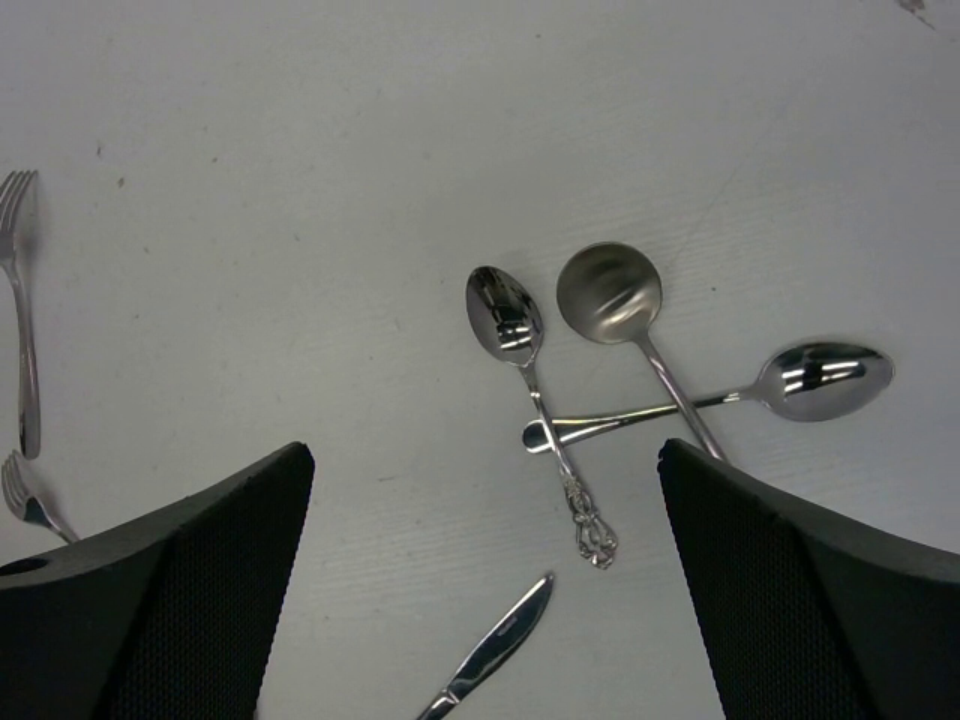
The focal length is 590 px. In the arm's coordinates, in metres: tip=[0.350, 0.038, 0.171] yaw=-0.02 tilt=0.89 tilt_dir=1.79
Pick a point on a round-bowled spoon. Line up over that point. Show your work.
Round-bowled spoon: at (608, 285)
Where the gripper would land: (574, 396)
Error right in the picture ≈ 0.019 m
Error up in the picture ≈ 0.053 m
Picture right, in the arm's axes = (cos(yaw), sin(yaw)) = (cos(-0.02), sin(-0.02)) = (1.000, -0.020)
Picture up, in the arm's axes = (-sin(yaw), cos(yaw)) = (0.020, 1.000)
Move = error right × picture right + error up × picture up = 0.019 × (1.000, -0.020) + 0.053 × (0.020, 1.000) = (0.020, 0.053) m
New position = tip + move = (0.350, 0.038) + (0.020, 0.053) = (0.370, 0.091) m
Length of the move = √(0.020² + 0.053²) = 0.057 m
Already lined up (within 0.02 m)? 0.057 ≥ 0.02, so no
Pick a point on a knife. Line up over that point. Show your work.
Knife: at (518, 623)
Where the gripper would land: (574, 396)
Error right in the picture ≈ -0.030 m
Error up in the picture ≈ -0.123 m
Picture right, in the arm's axes = (cos(yaw), sin(yaw)) = (cos(-0.02), sin(-0.02)) = (1.000, -0.020)
Picture up, in the arm's axes = (-sin(yaw), cos(yaw)) = (0.020, 1.000)
Move = error right × picture right + error up × picture up = -0.030 × (1.000, -0.020) + (-0.123) × (0.020, 1.000) = (-0.032, -0.122) m
New position = tip + move = (0.350, 0.038) + (-0.032, -0.122) = (0.318, -0.084) m
Length of the move = √((-0.032)² + (-0.122)²) = 0.126 m
Already lined up (within 0.02 m)? 0.126 ≥ 0.02, so no
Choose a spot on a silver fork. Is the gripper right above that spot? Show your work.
Silver fork: at (8, 243)
Where the gripper would land: (574, 396)
Error right in the picture ≈ -0.374 m
Error up in the picture ≈ 0.094 m
Picture right, in the arm's axes = (cos(yaw), sin(yaw)) = (cos(-0.02), sin(-0.02)) = (1.000, -0.020)
Picture up, in the arm's axes = (-sin(yaw), cos(yaw)) = (0.020, 1.000)
Move = error right × picture right + error up × picture up = -0.374 × (1.000, -0.020) + 0.094 × (0.020, 1.000) = (-0.372, 0.101) m
New position = tip + move = (0.350, 0.038) + (-0.372, 0.101) = (-0.022, 0.139) m
Length of the move = √((-0.372)² + 0.101²) = 0.385 m
Lined up (within 0.02 m)? 0.385 ≥ 0.02, so no
